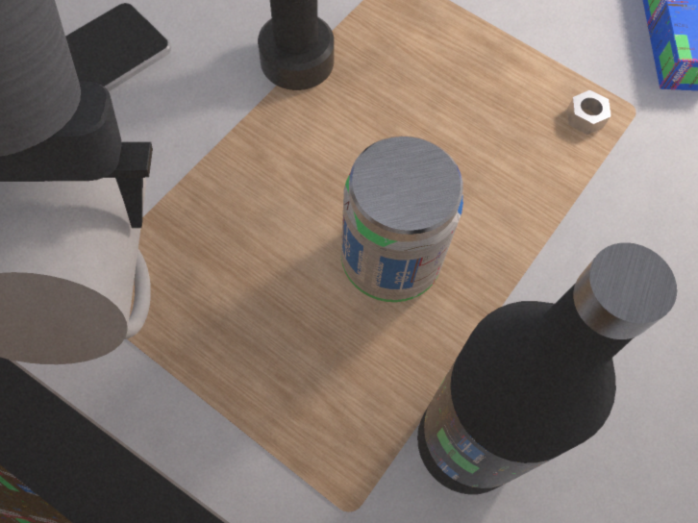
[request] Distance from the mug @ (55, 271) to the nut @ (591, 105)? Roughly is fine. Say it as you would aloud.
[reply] Four hundred ninety-four millimetres
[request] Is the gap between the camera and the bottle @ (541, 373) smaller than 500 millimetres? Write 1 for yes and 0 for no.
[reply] 1
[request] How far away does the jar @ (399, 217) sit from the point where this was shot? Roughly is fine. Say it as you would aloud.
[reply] Four hundred forty-eight millimetres
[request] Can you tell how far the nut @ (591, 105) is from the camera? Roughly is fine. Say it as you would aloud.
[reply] Six hundred thirty-one millimetres
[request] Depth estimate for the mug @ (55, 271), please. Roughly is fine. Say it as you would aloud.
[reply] Three hundred twenty-seven millimetres
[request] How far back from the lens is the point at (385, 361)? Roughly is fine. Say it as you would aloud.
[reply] Five hundred thirty-two millimetres
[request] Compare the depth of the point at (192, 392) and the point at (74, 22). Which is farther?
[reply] The point at (74, 22)
